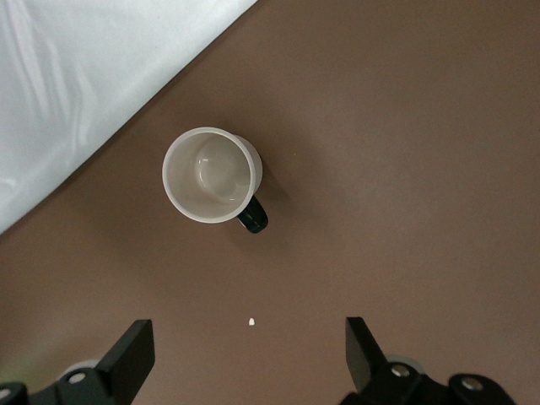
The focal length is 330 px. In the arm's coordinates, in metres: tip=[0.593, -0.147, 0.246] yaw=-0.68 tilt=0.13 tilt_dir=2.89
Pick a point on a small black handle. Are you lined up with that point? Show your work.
Small black handle: at (254, 218)
Where the gripper would land: (285, 217)
Offset right in the picture ≈ -0.029 m
Offset up in the picture ≈ 0.012 m
Picture right, in the arm's axes = (cos(yaw), sin(yaw)) = (cos(-0.68), sin(-0.68)) = (0.778, -0.629)
Picture up, in the arm's axes = (-sin(yaw), cos(yaw)) = (0.629, 0.778)
Move = offset right × picture right + offset up × picture up = -0.029 × (0.778, -0.629) + 0.012 × (0.629, 0.778) = (-0.015, 0.028) m
Goal = tip + move = (0.593, -0.147) + (-0.015, 0.028) = (0.578, -0.119) m
Length of the move = √((-0.015)² + 0.028²) = 0.032 m
Lined up (within 0.02 m)? 0.032 ≥ 0.02, so no
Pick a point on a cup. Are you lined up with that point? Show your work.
Cup: at (213, 168)
Where the gripper would land: (285, 217)
Offset right in the picture ≈ -0.090 m
Offset up in the picture ≈ 0.062 m
Picture right, in the arm's axes = (cos(yaw), sin(yaw)) = (cos(-0.68), sin(-0.68)) = (0.778, -0.629)
Picture up, in the arm's axes = (-sin(yaw), cos(yaw)) = (0.629, 0.778)
Move = offset right × picture right + offset up × picture up = -0.090 × (0.778, -0.629) + 0.062 × (0.629, 0.778) = (-0.031, 0.105) m
Goal = tip + move = (0.593, -0.147) + (-0.031, 0.105) = (0.562, -0.042) m
Length of the move = √((-0.031)² + 0.105²) = 0.109 m
Lined up (within 0.02 m)? 0.109 ≥ 0.02, so no
